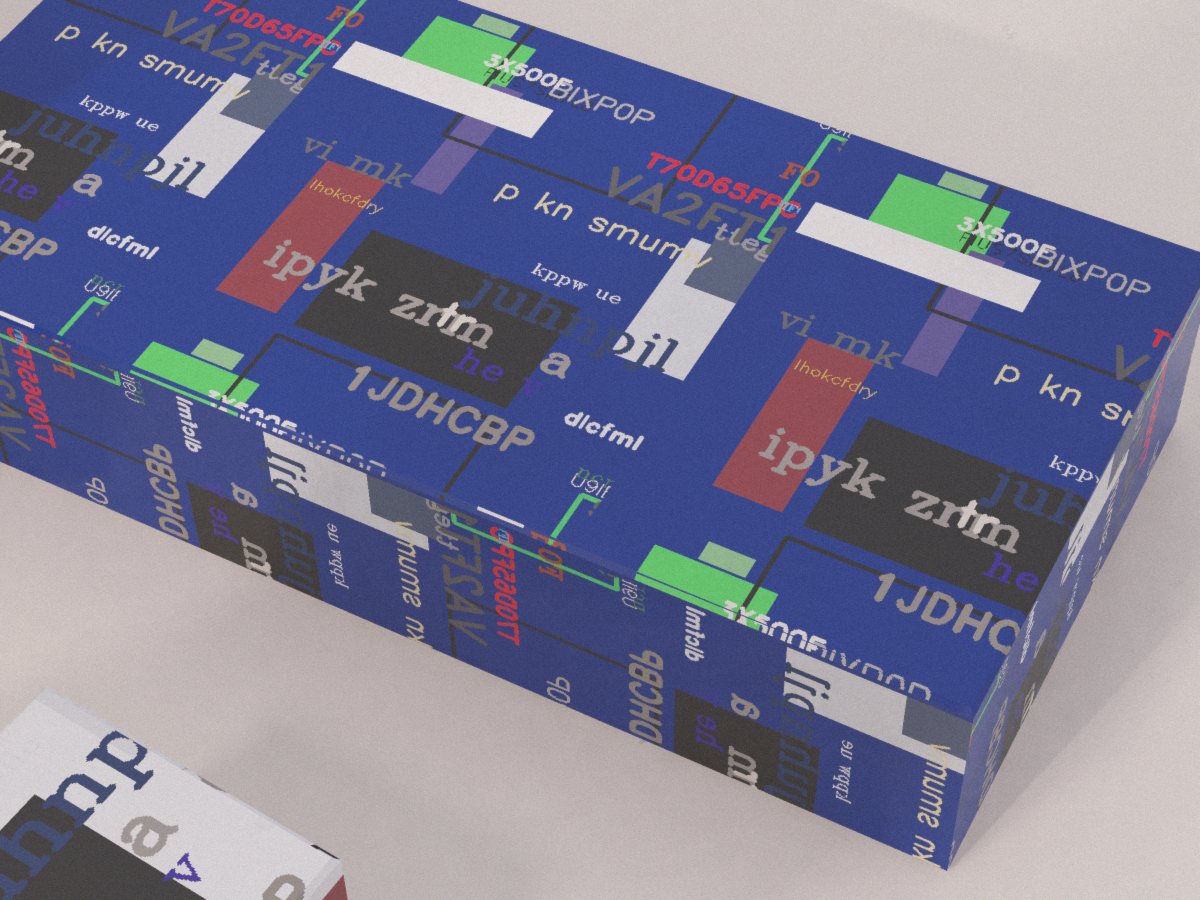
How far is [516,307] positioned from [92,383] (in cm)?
6.2

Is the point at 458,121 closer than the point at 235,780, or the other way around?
the point at 235,780

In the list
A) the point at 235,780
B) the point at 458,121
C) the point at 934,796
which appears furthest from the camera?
the point at 458,121

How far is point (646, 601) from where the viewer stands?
336mm

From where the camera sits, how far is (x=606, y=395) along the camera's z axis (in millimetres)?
354

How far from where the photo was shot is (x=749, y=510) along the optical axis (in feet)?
1.117

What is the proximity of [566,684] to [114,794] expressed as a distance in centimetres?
7.5

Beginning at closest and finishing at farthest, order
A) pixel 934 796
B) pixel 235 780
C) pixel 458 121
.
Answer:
pixel 934 796 → pixel 235 780 → pixel 458 121

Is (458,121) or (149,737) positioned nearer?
(149,737)

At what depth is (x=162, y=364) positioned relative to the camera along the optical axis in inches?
14.13

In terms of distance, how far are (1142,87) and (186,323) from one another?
0.600 feet

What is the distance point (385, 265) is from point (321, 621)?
0.053 m

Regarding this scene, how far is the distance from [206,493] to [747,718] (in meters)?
0.087

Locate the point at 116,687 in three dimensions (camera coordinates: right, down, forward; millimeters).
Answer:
(-70, 34, 369)

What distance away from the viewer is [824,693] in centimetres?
33.1

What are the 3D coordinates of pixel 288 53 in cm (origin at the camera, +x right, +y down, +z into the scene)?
(-4.9, -6.2, 40.2)

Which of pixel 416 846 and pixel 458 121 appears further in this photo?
pixel 458 121

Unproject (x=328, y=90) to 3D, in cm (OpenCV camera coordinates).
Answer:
(-4.2, -5.6, 39.6)

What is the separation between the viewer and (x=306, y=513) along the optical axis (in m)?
0.363

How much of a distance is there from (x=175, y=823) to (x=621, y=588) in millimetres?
67

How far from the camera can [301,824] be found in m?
0.354

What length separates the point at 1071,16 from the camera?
46.3 cm

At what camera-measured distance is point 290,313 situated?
365 mm
